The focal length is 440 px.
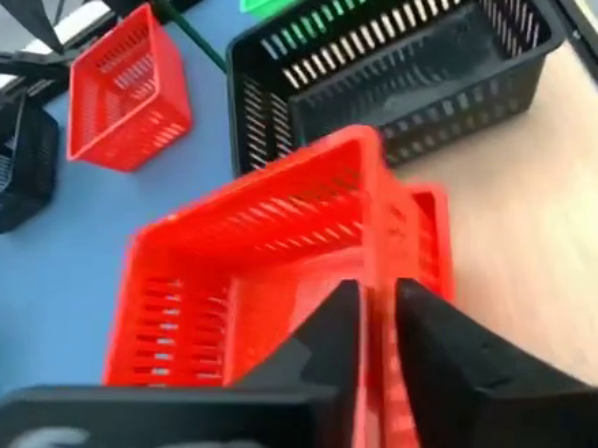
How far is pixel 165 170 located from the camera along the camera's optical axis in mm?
430

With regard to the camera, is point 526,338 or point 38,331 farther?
point 38,331

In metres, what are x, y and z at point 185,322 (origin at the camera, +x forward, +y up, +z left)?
(0.181, -0.039, 0.045)

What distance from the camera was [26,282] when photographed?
18.76 inches

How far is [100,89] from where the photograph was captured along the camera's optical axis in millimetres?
497

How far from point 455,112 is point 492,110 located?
0.021 metres

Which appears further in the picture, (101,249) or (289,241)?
(101,249)

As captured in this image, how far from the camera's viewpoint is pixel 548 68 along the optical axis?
0.211 metres

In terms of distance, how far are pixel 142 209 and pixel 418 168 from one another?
287 millimetres

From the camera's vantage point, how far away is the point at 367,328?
0.089 m

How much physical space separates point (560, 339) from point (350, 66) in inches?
7.78

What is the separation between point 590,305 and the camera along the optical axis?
16.2 cm

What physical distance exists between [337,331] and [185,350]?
4.67 inches

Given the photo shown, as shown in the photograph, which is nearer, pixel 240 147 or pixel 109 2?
pixel 240 147

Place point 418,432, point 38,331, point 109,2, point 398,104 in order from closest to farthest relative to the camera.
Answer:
point 418,432 < point 398,104 < point 38,331 < point 109,2

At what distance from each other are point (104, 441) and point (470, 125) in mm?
208

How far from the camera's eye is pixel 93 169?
0.500 metres

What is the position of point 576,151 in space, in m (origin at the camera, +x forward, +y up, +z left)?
(0.188, 0.032, -0.125)

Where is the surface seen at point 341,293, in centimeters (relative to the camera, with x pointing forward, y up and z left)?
(9.4, -1.5, -0.9)

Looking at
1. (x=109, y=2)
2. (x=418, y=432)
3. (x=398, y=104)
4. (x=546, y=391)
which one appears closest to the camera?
(x=546, y=391)

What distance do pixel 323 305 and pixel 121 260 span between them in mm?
361

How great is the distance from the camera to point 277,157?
0.827ft

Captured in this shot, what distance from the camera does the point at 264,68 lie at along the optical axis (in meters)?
0.276
